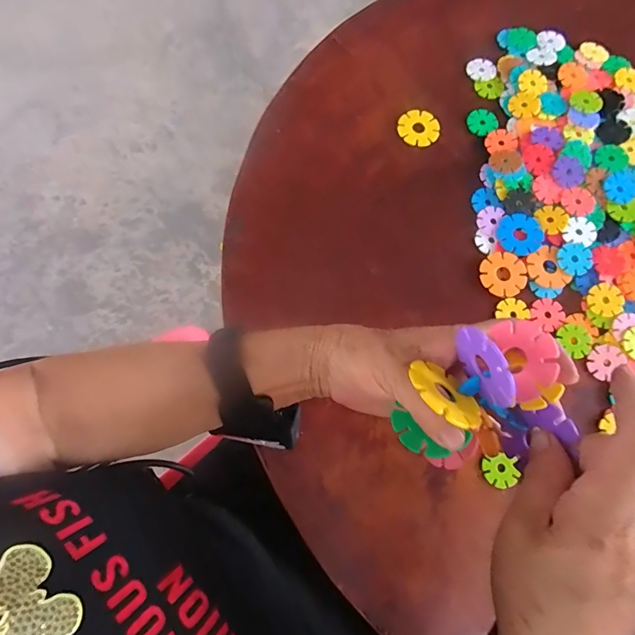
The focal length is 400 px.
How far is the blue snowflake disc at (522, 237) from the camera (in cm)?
39.8
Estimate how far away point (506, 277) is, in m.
0.386
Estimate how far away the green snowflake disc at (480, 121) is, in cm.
43.3
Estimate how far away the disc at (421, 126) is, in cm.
43.1
